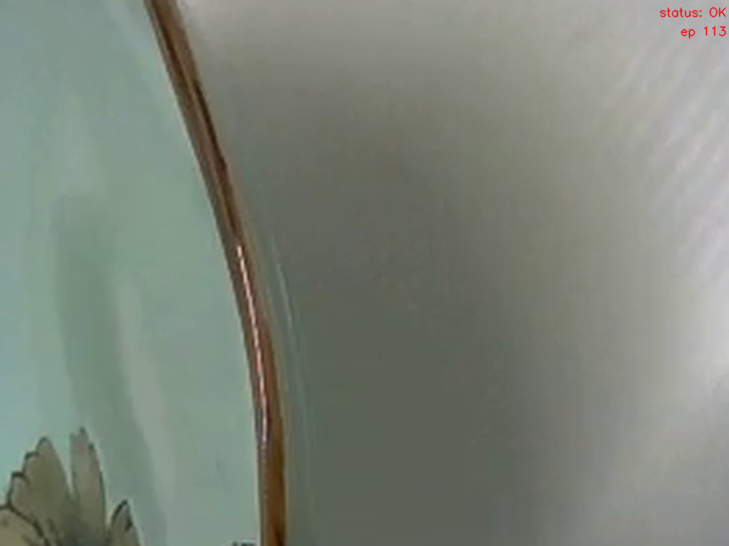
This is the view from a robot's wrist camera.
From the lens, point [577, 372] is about 24.0 cm away.
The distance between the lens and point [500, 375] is 24.8 cm.
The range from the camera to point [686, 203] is 23.1 cm.
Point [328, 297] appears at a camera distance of 27.3 cm.
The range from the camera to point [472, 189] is 25.4 cm.
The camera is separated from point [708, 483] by 22.6 cm.
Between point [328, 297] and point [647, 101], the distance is 8.8 cm.
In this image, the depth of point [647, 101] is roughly 23.5 cm.
